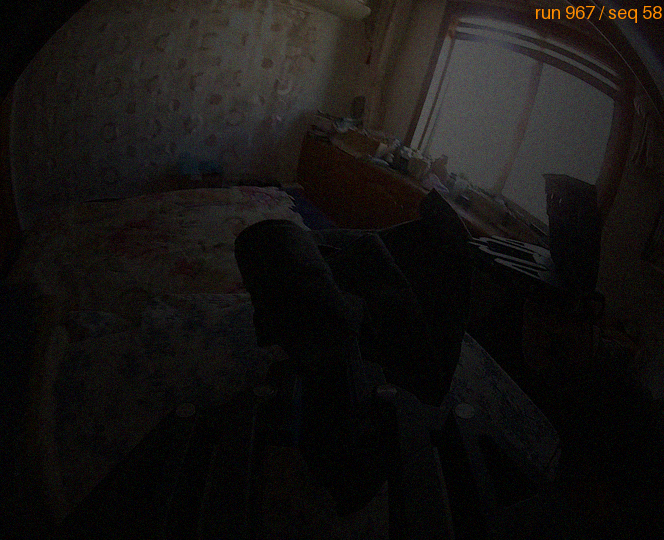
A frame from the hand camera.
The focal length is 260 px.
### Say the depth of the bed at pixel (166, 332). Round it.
~22 centimetres

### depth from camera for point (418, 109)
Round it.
~146 centimetres

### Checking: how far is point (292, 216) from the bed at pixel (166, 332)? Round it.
~92 centimetres

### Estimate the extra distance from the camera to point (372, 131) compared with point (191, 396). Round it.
~146 centimetres

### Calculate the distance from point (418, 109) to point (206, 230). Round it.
~163 centimetres

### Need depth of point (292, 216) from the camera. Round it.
~108 centimetres

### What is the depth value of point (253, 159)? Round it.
~171 centimetres

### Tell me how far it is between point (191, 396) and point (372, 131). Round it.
~194 centimetres

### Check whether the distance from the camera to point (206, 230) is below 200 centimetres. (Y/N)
Y

